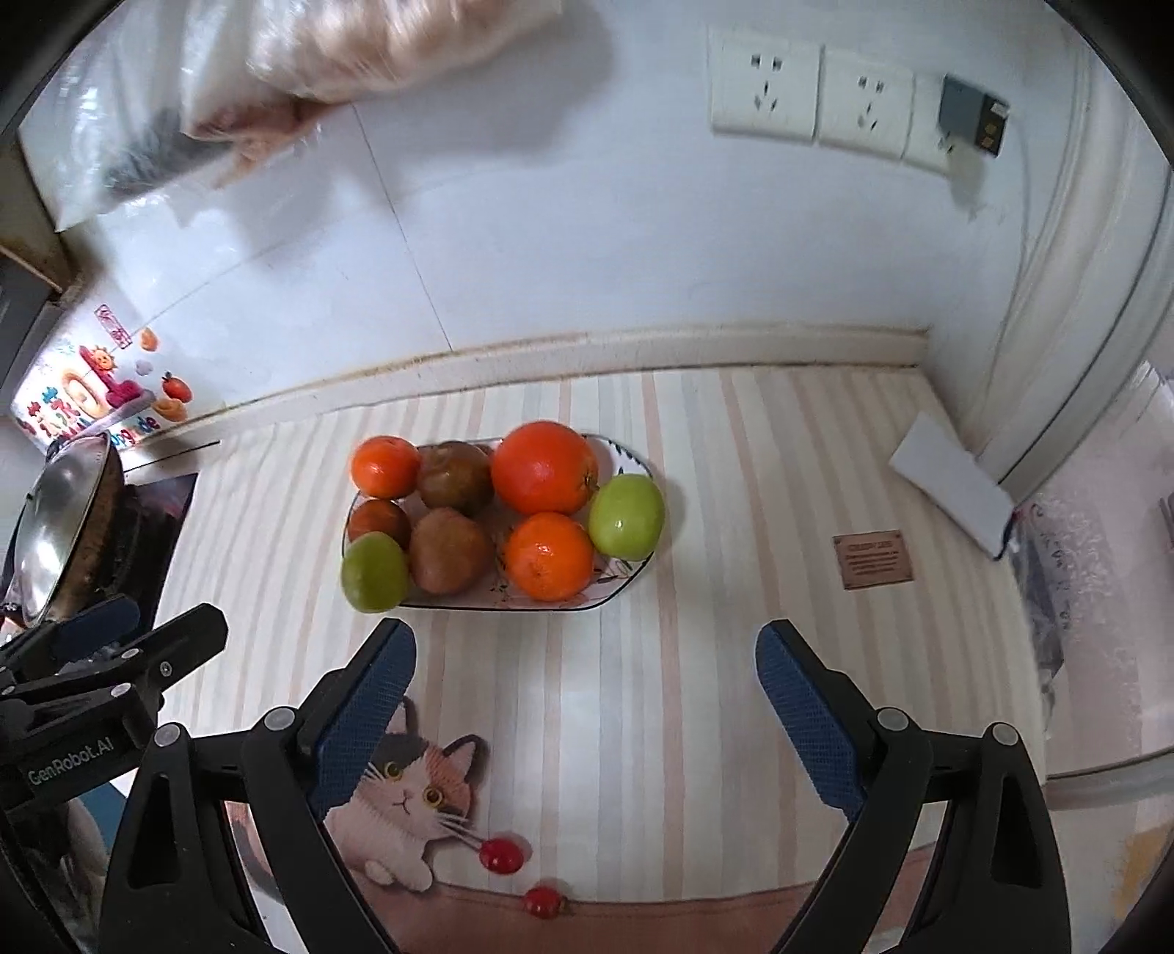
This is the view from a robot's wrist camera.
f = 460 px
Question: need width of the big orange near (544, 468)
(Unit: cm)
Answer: 8.0 cm

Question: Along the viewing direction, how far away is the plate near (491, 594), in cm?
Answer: 34.1 cm

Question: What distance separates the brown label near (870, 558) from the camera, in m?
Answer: 0.329 m

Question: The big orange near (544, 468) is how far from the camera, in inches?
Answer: 12.7 in

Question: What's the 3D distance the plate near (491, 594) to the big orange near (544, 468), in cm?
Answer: 10.6 cm

